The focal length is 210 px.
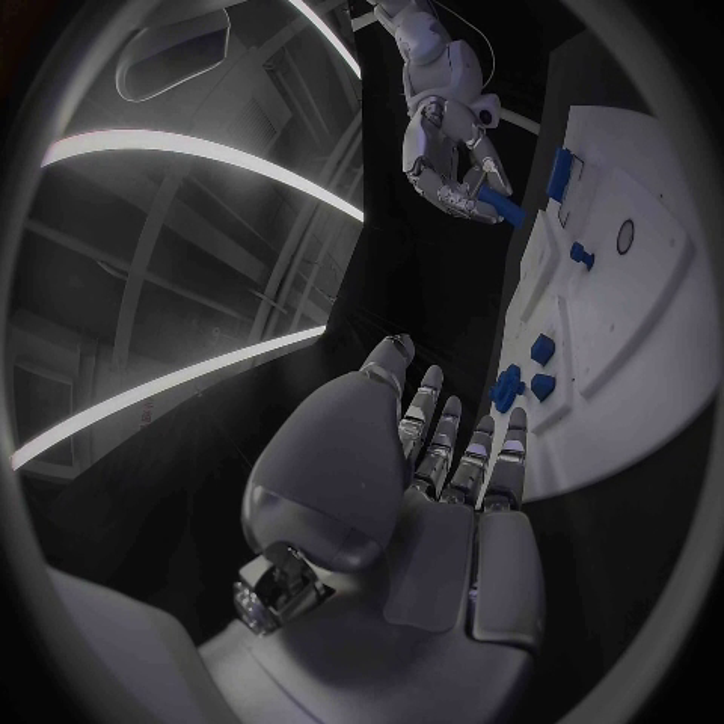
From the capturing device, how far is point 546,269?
132 mm

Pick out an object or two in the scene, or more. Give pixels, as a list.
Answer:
- blue peg (503,205)
